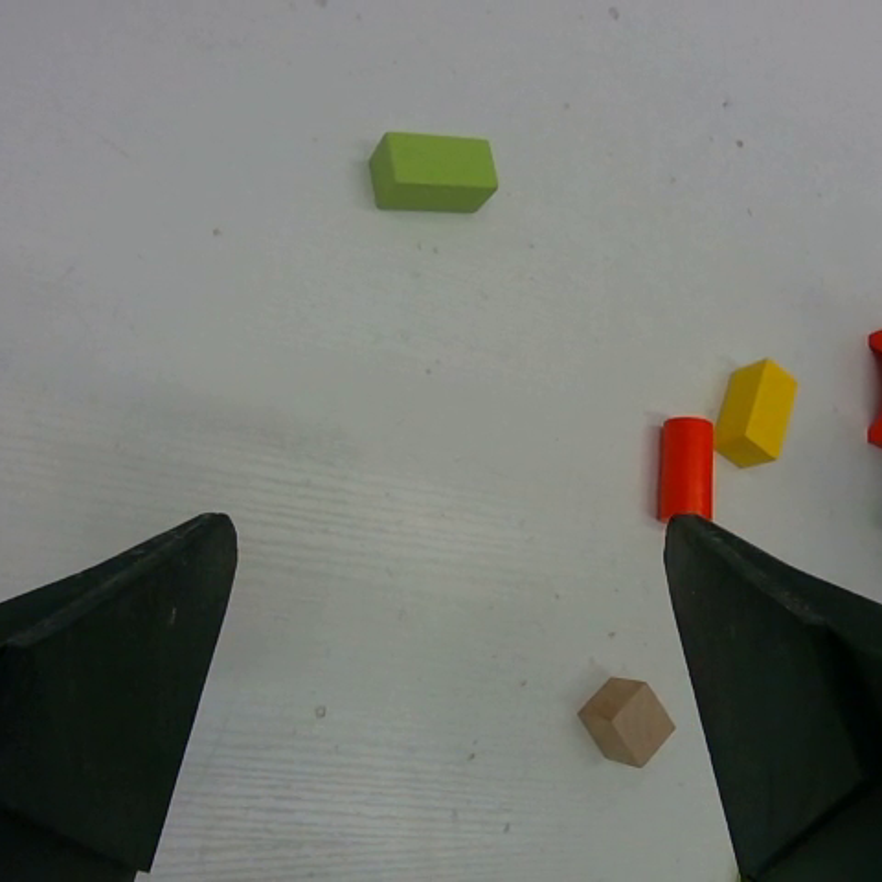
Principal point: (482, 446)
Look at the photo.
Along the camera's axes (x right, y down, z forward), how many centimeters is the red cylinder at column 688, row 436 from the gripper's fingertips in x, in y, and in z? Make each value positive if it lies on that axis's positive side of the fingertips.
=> 10.6, -2.9, 19.1
